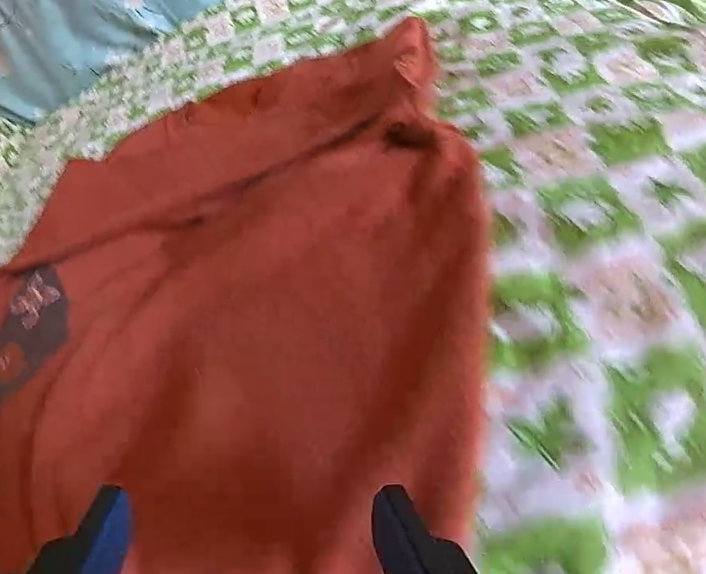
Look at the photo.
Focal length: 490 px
Operator: closer to camera: pixel 412,283 or pixel 266,517?
Robot: pixel 266,517
Operator: Say whether pixel 217,286 is located less than 100 millimetres from the camera that shot this.
Robot: No
Operator: What depth does the camera see pixel 568,126 at, in mm? Just the number.
Robot: 234
